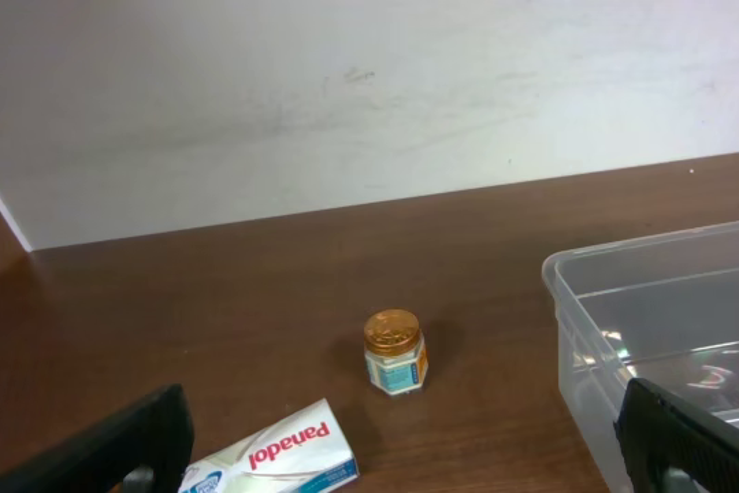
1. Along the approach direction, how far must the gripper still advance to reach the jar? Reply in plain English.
Approx. 6.7 inches.
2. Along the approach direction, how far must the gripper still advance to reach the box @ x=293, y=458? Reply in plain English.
Approx. 4.2 inches.
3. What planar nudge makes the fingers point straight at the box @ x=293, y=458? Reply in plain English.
Move 2.6 inches left and 6.0 inches down.
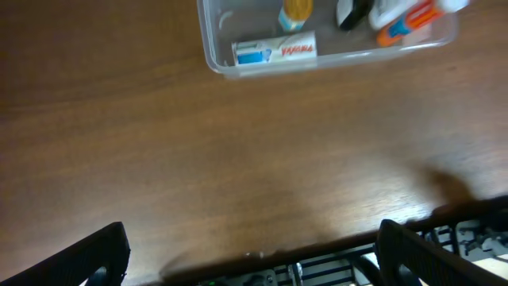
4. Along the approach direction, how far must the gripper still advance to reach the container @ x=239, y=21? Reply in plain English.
Approx. 15.2 inches.
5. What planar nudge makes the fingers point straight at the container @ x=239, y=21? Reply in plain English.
Move 1.0 inches left and 2.7 inches up.
